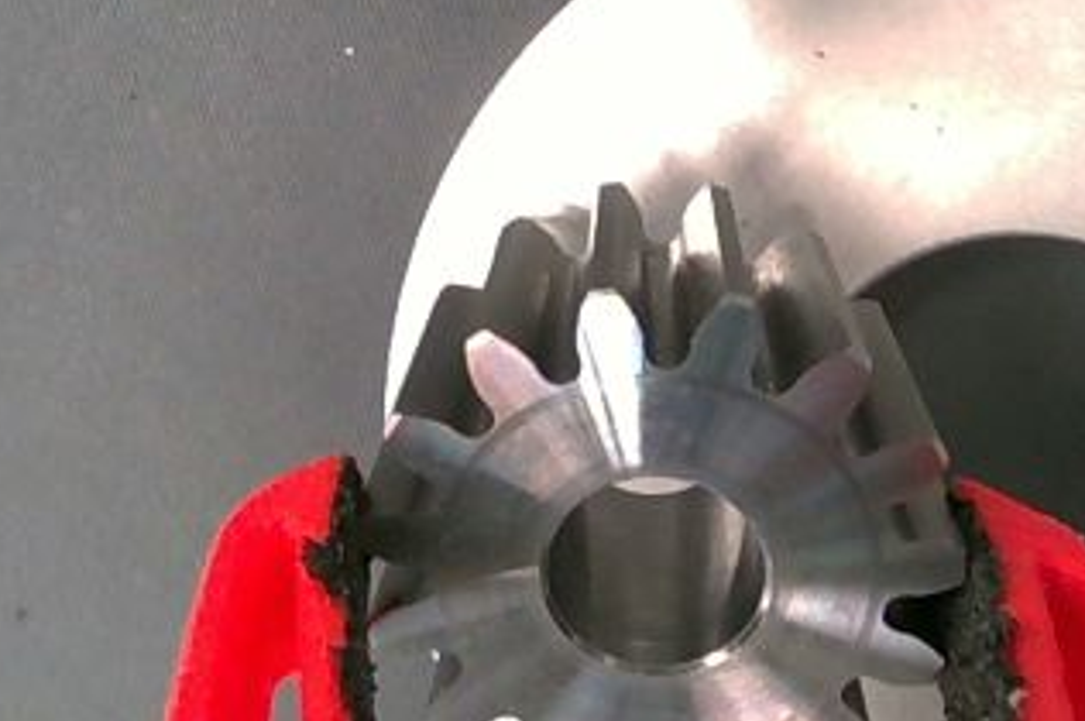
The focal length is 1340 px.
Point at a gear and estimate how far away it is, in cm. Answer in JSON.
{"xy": [650, 557], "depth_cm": 9.7}
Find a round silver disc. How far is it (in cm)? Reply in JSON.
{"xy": [949, 29], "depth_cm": 13.7}
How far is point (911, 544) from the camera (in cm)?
8.8
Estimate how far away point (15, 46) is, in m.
0.152
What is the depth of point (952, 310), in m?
0.148
